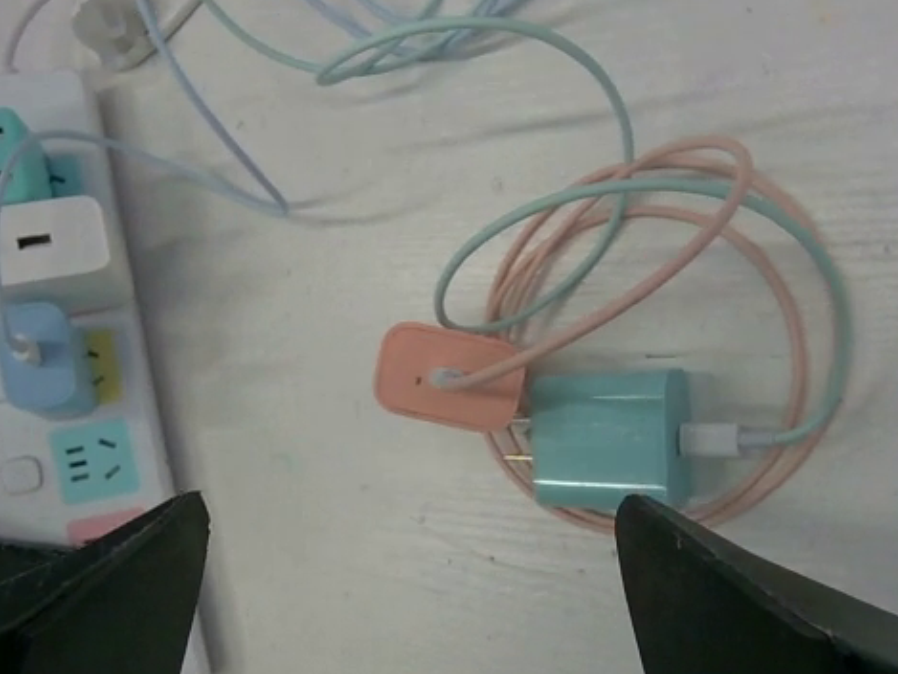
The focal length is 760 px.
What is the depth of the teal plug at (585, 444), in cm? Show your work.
Actual size ≈ 4.3 cm
Opposite edges: (533, 447), (676, 440)
Size in pixels = sqrt((676 - 533)^2 + (447 - 440)^2) = 143 px
Distance from the camera = focal length * actual size / size in pixels = 760 * 4.3 / 143 = 22.9 cm
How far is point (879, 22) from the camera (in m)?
0.199
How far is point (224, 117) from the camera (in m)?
0.334
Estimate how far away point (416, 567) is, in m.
0.296
